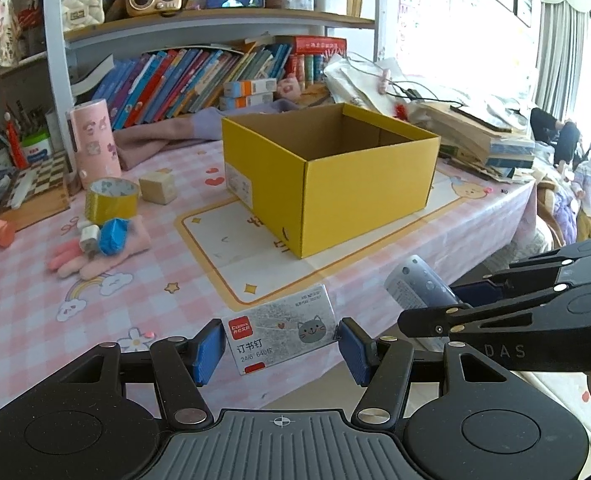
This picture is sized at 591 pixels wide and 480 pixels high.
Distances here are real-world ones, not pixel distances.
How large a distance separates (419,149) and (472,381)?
0.351 metres

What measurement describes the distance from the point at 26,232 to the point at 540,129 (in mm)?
3181

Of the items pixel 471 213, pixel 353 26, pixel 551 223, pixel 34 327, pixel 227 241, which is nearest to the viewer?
pixel 34 327

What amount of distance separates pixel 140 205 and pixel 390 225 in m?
0.379

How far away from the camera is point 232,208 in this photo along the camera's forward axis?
17.50 inches

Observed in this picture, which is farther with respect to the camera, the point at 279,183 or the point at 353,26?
the point at 353,26

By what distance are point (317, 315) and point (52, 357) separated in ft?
0.889

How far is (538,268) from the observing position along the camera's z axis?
14.6 centimetres

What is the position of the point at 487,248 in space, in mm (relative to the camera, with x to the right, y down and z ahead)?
(423, 17, 597)

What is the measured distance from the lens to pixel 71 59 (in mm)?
627

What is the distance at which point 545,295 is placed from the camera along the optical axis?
0.360ft

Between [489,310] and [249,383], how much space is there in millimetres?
270

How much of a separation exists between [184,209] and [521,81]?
11.098 feet

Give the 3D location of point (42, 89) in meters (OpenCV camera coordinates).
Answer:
(-0.735, -0.452, 0.611)

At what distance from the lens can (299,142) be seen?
0.525 meters

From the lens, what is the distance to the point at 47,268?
32.3 centimetres

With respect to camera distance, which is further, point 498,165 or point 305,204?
point 498,165

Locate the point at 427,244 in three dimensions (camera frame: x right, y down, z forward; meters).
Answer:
(0.177, 0.005, 0.395)

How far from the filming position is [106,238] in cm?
32.2

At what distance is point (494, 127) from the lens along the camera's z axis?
0.559m

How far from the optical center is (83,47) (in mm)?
632

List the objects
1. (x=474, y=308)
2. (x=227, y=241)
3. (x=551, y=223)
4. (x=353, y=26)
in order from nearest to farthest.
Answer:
1. (x=474, y=308)
2. (x=227, y=241)
3. (x=353, y=26)
4. (x=551, y=223)

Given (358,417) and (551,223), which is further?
(551,223)
